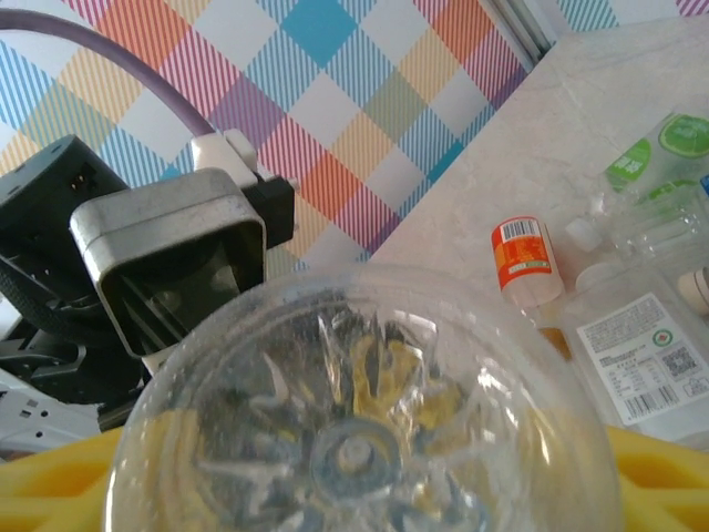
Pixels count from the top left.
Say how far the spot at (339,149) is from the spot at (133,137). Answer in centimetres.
31.4 cm.
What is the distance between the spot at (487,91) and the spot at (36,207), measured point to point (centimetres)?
77.5 cm.
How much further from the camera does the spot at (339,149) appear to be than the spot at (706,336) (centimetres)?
44.9 cm.
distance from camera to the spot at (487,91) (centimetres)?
77.7 cm.
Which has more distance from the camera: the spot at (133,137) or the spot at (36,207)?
The spot at (133,137).
